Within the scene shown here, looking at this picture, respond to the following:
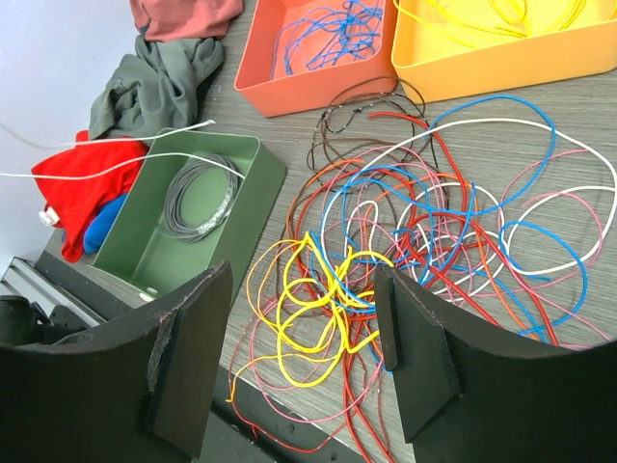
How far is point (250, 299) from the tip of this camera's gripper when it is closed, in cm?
26.0

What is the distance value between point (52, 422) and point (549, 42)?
0.368 metres

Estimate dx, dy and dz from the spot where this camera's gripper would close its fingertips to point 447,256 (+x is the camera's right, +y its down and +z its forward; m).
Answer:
(0.118, 0.003, 0.166)

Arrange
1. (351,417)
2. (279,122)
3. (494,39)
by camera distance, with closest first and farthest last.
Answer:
(351,417) < (494,39) < (279,122)

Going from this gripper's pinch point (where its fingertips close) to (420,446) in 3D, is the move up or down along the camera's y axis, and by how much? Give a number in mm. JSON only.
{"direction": "down", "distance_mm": 37}

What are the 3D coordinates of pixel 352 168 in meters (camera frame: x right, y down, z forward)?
(0.045, -0.066, 0.397)

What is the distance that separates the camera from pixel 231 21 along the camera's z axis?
610 mm

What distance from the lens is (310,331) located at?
355mm

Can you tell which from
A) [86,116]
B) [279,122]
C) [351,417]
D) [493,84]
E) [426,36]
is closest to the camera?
[351,417]

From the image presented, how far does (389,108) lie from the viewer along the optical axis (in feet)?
1.316

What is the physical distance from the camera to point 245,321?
1.290ft

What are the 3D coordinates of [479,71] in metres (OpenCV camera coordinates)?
(0.149, -0.140, 0.329)

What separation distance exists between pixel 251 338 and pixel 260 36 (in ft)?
1.239

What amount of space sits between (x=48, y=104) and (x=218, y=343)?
72.3 cm

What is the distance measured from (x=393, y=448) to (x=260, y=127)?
38.2 cm

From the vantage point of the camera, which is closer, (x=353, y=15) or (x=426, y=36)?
(x=426, y=36)

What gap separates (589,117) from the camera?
30.5 cm

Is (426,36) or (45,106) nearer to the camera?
(426,36)

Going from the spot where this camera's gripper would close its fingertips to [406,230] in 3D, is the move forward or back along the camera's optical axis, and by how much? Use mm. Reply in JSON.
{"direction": "forward", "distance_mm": 182}

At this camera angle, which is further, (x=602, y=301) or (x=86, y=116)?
(x=86, y=116)

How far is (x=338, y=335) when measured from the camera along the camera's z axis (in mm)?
339

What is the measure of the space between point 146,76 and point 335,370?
46.5 cm

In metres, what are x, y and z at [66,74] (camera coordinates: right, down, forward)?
(-0.433, -0.278, 0.663)

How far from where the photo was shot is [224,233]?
1.225ft

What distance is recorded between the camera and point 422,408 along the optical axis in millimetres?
94

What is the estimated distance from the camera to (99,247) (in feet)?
1.660

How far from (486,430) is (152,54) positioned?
64.2 cm
